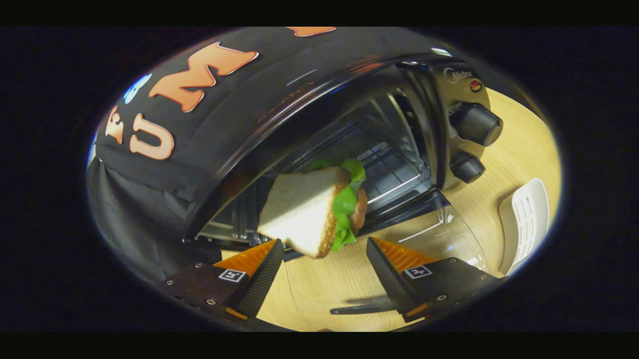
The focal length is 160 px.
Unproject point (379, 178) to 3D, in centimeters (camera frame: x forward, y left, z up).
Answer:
(21.2, -7.4, 1.2)

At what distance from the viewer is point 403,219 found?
179 mm

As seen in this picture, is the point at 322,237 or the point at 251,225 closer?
the point at 322,237

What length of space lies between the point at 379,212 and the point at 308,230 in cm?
8.7

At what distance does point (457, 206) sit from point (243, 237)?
32.3cm

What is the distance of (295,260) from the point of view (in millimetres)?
267

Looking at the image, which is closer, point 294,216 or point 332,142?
point 294,216

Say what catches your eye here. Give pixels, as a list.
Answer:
- wire rack (394, 174)
- white sheet (524, 219)
- wooden table (519, 149)
- toaster oven (439, 85)
- black cloth wall (150, 189)

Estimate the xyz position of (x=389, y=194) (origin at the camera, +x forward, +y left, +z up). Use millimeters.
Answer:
(191, -81, -12)

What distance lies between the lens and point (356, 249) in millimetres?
207

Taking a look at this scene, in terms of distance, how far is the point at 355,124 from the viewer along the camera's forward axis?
0.26 m

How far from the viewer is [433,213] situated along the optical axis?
16.0cm

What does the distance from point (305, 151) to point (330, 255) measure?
22.6 centimetres

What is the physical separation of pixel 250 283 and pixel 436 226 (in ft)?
0.63

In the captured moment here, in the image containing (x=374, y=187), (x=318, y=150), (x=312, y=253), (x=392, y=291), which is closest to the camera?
(x=392, y=291)

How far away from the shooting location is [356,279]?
0.623ft

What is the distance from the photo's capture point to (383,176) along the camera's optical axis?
208 millimetres

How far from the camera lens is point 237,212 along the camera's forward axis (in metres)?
0.26
